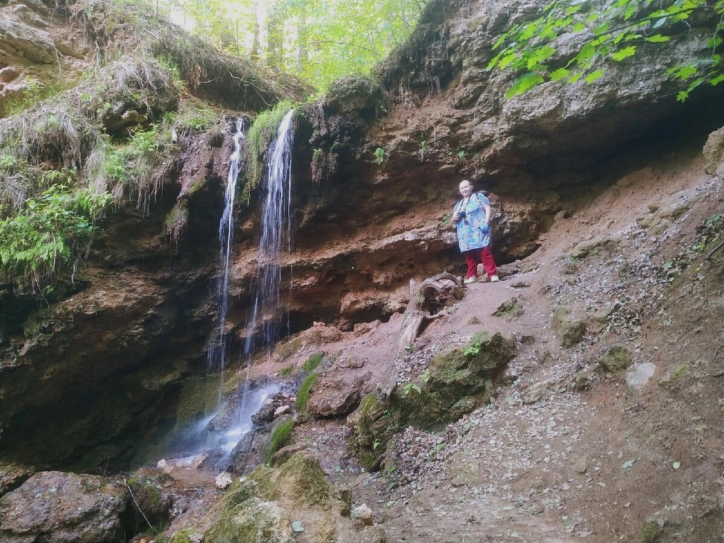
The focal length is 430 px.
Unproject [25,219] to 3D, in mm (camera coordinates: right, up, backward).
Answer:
(-6341, 972, -8164)

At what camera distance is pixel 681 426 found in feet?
9.82

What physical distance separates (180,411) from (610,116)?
10.6 meters

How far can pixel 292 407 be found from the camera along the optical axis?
7.20 metres

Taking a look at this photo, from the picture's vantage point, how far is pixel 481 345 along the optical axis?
16.3 feet

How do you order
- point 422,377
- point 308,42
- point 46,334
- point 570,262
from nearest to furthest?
point 422,377
point 570,262
point 46,334
point 308,42

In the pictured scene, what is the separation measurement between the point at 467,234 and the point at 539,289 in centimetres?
191

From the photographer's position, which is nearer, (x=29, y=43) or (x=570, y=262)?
(x=570, y=262)

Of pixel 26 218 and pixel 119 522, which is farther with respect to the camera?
pixel 26 218

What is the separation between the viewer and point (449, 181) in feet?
31.2

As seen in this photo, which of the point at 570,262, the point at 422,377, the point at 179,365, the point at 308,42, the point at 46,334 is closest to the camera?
the point at 422,377

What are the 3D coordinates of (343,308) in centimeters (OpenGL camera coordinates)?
(-43, -86, -1006)

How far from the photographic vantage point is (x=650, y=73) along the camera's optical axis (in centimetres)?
712

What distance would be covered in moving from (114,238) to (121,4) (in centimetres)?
760

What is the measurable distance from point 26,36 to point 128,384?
9.14m

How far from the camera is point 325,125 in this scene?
9070 millimetres

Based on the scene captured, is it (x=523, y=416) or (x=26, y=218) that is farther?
(x=26, y=218)

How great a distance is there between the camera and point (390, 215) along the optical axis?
9.93 m

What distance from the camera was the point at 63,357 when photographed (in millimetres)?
8547

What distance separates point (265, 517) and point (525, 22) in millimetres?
8914

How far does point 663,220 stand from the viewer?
5801 mm

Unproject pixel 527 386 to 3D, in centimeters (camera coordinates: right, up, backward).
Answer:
(177, -123, -465)

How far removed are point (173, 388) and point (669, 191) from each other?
10.8 meters
